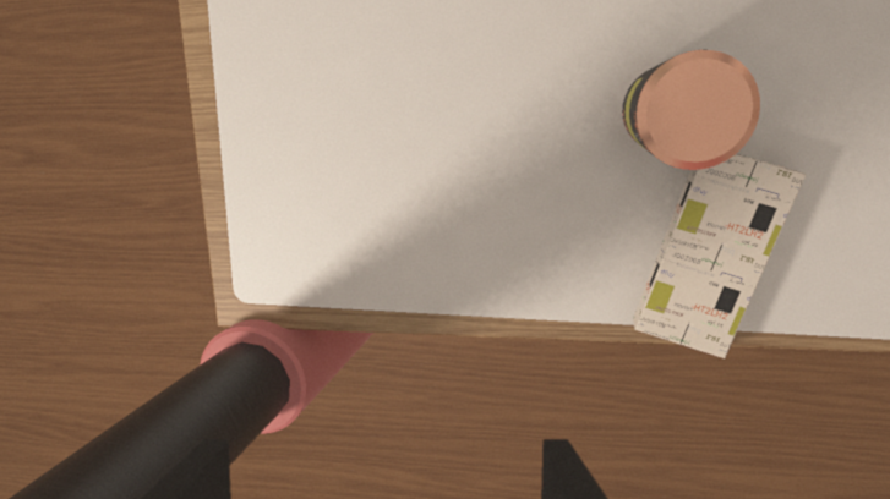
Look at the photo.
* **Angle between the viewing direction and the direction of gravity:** 16°
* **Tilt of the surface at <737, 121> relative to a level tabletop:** 0°
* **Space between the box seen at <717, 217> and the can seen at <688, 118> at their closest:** 0.2 inches
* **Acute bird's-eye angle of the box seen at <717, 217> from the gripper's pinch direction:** 75°
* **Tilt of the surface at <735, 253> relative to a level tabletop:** 0°
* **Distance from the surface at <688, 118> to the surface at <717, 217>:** 5.2 inches
